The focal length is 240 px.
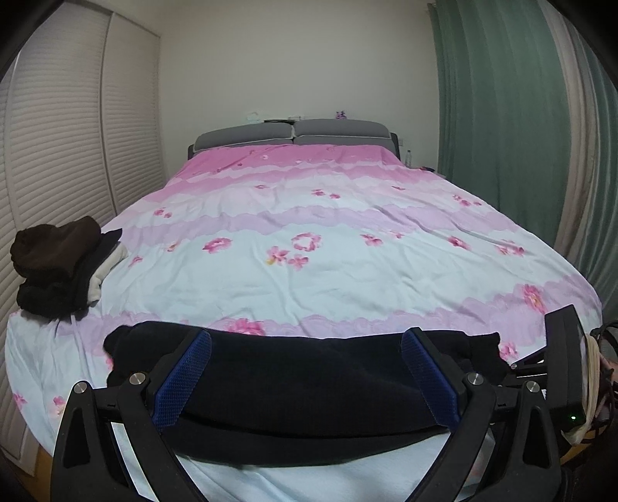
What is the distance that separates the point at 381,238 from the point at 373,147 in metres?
1.35

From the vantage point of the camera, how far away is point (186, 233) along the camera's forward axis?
0.61 meters

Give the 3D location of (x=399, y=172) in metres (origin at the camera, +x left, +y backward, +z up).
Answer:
(-0.488, -1.107, 0.466)

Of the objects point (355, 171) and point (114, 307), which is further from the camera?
point (355, 171)

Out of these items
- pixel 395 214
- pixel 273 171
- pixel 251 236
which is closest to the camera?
pixel 251 236

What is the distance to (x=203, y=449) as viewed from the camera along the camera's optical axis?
15.6cm

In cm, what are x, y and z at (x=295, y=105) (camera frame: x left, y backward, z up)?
(10.4, -193.2, 150.7)

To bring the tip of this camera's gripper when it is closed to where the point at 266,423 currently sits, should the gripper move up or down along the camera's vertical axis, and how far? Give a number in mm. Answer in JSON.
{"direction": "down", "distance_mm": 116}

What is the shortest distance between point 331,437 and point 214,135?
2269mm

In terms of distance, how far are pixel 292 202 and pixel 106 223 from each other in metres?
1.53

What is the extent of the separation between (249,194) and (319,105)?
1.76 metres

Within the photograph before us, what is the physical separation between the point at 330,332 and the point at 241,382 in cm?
16.4

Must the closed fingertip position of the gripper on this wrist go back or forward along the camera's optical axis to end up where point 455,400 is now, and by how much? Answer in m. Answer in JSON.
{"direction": "back", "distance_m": 0.074}

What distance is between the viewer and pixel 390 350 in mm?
262

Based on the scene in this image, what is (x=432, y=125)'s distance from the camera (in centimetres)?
197.8

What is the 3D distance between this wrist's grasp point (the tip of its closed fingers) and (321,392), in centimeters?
12.3

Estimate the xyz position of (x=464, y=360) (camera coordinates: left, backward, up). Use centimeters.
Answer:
(-19.1, -22.2, -11.9)

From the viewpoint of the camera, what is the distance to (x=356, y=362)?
0.25m

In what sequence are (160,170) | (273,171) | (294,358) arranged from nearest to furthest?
(294,358)
(273,171)
(160,170)

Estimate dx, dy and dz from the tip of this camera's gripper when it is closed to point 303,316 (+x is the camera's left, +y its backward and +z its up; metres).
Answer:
(0.004, -0.241, -0.052)

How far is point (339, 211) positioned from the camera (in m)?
0.66

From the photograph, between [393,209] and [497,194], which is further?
[497,194]

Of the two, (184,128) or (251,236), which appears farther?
(184,128)

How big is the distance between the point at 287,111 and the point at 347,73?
0.74m

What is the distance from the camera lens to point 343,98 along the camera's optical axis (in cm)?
190.4

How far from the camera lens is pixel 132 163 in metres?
1.51

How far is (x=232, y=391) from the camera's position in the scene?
0.21 metres
